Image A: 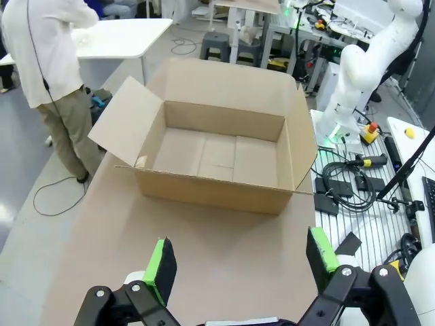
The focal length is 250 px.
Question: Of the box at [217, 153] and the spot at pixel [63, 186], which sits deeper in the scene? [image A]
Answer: spot at pixel [63, 186]

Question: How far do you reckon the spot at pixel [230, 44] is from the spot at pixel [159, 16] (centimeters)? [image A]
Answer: 203.4

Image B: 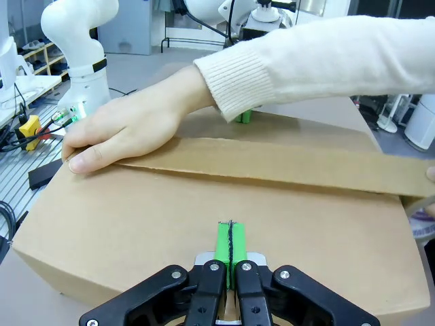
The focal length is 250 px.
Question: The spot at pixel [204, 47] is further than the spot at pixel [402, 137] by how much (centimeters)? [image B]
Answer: 122.6

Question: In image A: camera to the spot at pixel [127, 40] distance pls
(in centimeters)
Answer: 118.3

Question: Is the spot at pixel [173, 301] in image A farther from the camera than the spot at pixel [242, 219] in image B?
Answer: yes

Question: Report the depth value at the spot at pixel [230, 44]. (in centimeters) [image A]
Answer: 248.0

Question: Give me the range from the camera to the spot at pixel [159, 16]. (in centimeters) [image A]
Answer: 363.2

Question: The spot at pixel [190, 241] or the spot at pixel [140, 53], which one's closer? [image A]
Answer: spot at pixel [190, 241]

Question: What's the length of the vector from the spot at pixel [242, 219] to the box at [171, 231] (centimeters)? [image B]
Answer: 5.3

